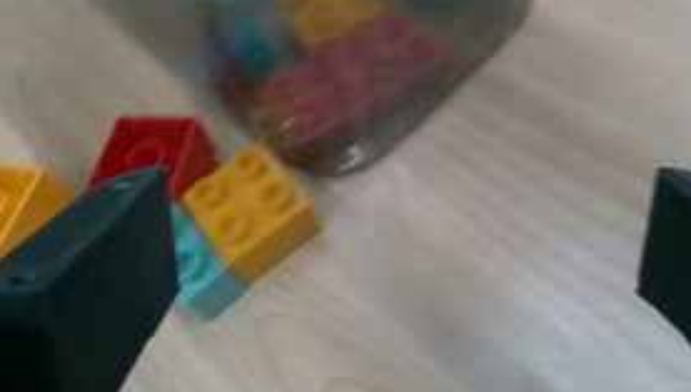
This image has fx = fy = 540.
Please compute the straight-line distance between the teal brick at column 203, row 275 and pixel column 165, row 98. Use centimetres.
roughly 9.4 cm
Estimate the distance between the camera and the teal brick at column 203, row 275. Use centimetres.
roughly 16.3 cm
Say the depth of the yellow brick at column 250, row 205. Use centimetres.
roughly 16.9 cm
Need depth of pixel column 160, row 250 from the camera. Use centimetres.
roughly 8.9 cm
